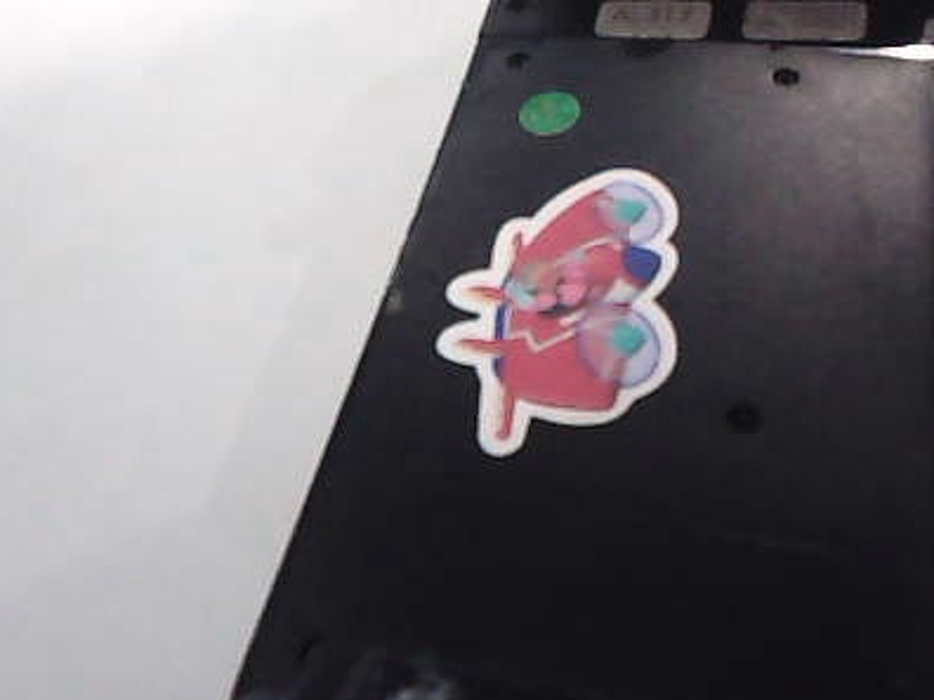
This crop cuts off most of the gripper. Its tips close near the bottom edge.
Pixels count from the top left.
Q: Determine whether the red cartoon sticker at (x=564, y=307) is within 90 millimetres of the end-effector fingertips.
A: yes
